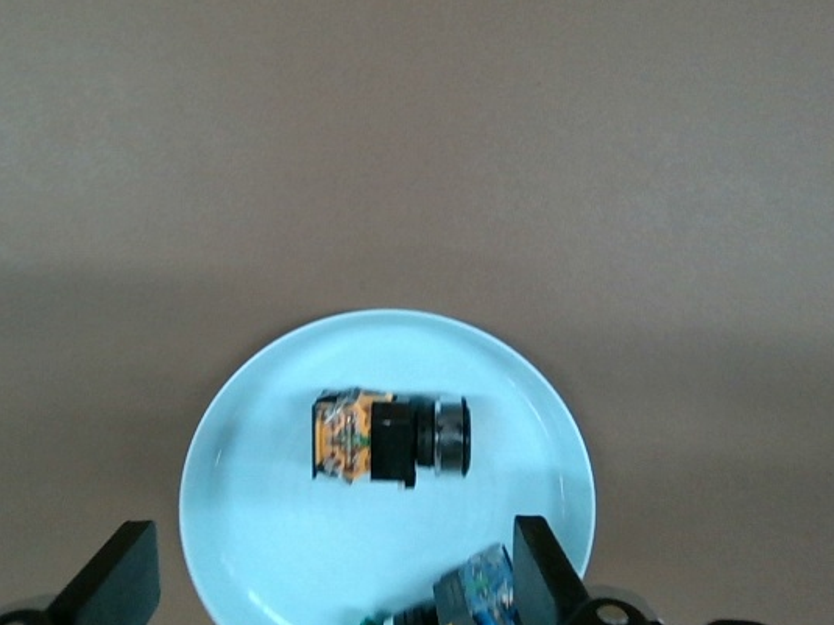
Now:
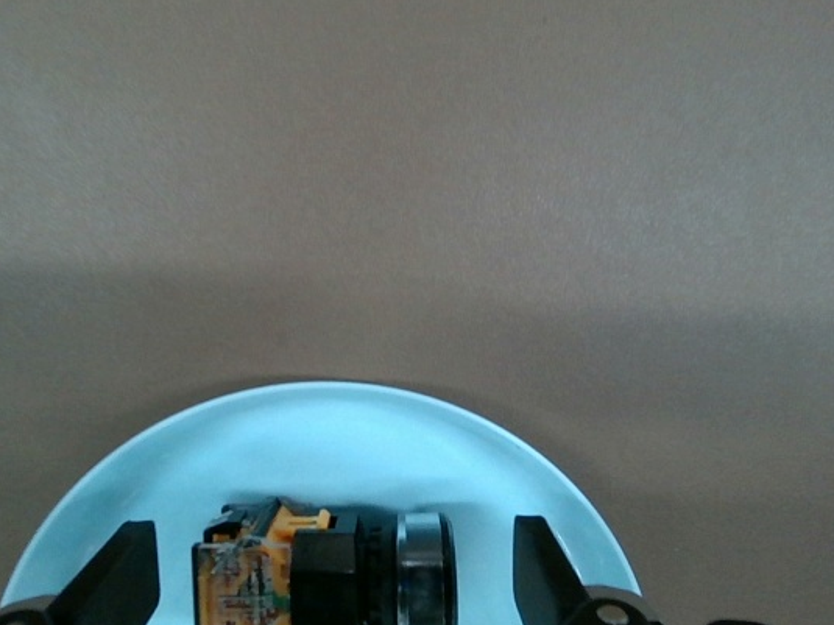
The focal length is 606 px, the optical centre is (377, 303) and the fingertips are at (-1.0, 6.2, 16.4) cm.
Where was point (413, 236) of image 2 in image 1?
[448, 221]
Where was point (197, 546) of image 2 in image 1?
[315, 405]
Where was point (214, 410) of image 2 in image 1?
[320, 327]
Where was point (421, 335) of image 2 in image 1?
[453, 285]
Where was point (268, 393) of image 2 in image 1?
[355, 317]
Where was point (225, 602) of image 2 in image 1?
[330, 439]
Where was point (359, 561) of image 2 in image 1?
[411, 419]
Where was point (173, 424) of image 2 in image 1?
[295, 335]
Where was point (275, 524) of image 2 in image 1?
[360, 396]
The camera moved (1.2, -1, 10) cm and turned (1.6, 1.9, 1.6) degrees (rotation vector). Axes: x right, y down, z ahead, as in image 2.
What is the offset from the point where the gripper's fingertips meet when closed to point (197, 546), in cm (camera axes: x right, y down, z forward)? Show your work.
In image 1: (315, 405)
Lens distortion: small
With the camera's turn undone = (315, 405) rotated by (-1.6, -1.9, -1.6) degrees = (297, 425)
Shift in y = 425 - 546 = -121 px
Pixels from centre = 425 - 303 = 122 px
Depth = (focal length * move down - pixels from centre * move ahead) / shift = (606 * (-1) - 122 * 10) / (-121) = (-606 - 1220) / (-121) = -1826 / (-121) = 15.1 cm
Right of the camera = (x - centre x) * depth / focal length = (197 - 377) * 15.1 / 606 = -4.5 cm
Down from the camera = (y - centre y) * depth / focal length = (546 - 303) * 15.1 / 606 = 6.1 cm
From the fingertips = (right, down, depth) - fingertips = (-4.5, 6.1, 15.1) - (-1.0, 6.2, 16.4) = (-3.5, -0.1, -1.3) cm
Between the fingers? maybe
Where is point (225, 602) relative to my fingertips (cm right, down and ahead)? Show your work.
In image 1: (330, 439)
Lens distortion: small
With the camera's turn undone = (330, 439) rotated by (-1.6, -1.9, -1.6) degrees = (313, 459)
Shift in y = 459 - 602 = -143 px
Pixels from centre = 459 - 303 = 156 px
Depth = (focal length * move down - pixels from centre * move ahead) / shift = (606 * (-1) - 156 * 10) / (-143) = (-606 - 1560) / (-143) = -2166 / (-143) = 15.1 cm
Right of the camera = (x - centre x) * depth / focal length = (225 - 377) * 15.1 / 606 = -3.8 cm
Down from the camera = (y - centre y) * depth / focal length = (602 - 303) * 15.1 / 606 = 7.5 cm
From the fingertips = (right, down, depth) - fingertips = (-3.8, 7.5, 15.1) - (-1.0, 6.2, 16.4) = (-2.8, 1.3, -1.3) cm
Between the fingers? maybe
